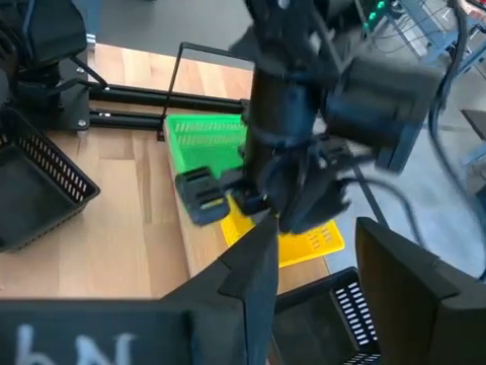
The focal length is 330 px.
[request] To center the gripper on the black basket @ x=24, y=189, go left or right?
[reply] Left
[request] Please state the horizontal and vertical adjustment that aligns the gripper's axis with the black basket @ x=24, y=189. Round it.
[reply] Left: 32 centimetres; down: 10 centimetres
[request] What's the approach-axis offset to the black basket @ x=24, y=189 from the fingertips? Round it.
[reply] About 27 centimetres
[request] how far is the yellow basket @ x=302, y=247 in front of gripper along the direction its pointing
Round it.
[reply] About 28 centimetres
